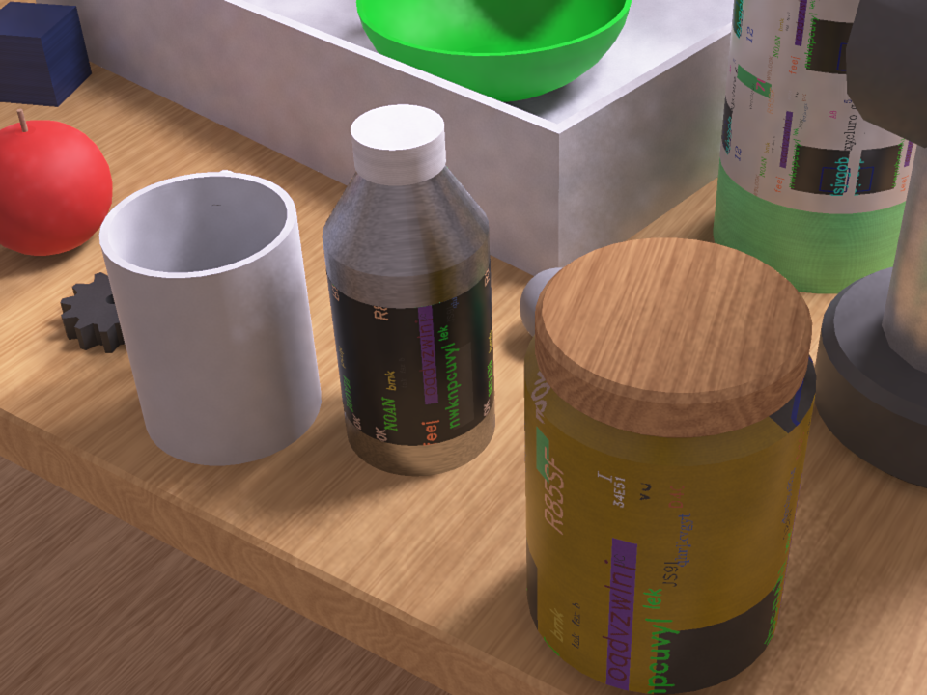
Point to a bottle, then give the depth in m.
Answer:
(410, 299), 0.430 m

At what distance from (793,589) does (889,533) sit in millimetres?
44

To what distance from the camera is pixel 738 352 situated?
1.111 feet

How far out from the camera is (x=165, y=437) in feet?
1.60

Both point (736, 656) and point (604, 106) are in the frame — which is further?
point (604, 106)

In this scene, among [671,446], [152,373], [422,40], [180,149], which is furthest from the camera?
[422,40]

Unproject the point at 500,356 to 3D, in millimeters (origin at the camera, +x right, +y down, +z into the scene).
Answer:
(15, 4, 532)

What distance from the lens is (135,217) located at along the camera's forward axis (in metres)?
0.48

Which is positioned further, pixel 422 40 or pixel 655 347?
pixel 422 40

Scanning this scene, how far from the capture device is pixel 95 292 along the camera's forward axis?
0.56m

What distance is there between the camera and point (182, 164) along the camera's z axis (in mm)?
666

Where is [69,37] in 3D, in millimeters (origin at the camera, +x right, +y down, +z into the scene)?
(-217, -171, 723)

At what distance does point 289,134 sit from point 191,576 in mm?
1061

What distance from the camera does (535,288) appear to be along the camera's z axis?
1.708ft

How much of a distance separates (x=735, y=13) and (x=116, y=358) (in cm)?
28.7

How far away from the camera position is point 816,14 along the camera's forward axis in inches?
19.13

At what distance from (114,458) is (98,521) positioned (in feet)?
4.14

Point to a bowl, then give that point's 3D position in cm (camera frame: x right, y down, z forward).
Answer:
[496, 36], at (1.9, -17.8, 75.2)

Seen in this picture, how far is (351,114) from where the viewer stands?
61.2 centimetres
